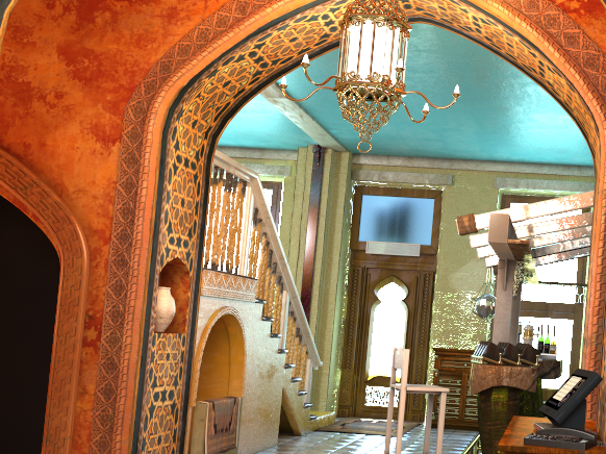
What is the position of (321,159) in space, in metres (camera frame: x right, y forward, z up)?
(0.29, 14.88, 1.08)

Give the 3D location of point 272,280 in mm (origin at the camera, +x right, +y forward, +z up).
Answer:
(-345, 11053, -653)

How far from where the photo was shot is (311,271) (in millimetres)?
14677

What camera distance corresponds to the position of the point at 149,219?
7.63 m

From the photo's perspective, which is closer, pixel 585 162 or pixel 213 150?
pixel 213 150

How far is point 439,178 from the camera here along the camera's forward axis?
1486 cm

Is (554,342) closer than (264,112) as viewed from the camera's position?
Yes

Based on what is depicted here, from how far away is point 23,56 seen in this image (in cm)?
812

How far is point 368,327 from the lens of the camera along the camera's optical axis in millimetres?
15177

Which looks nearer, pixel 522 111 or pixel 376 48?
pixel 376 48

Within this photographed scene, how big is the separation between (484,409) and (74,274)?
3732mm

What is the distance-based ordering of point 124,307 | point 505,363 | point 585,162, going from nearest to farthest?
point 124,307, point 505,363, point 585,162

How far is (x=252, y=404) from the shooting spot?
33.6 ft

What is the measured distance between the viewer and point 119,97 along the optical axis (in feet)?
25.7

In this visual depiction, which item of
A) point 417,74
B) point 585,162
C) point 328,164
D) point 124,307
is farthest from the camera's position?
point 328,164

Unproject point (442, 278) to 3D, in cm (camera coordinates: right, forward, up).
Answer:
(228, 1468, -85)

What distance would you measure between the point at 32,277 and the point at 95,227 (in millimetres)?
1318

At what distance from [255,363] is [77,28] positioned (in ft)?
13.3

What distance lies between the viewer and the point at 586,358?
21.4 ft

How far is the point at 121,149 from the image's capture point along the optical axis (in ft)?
25.5

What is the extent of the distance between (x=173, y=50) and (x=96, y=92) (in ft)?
2.34

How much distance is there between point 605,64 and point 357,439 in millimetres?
6915

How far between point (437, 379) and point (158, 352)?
23.0 feet
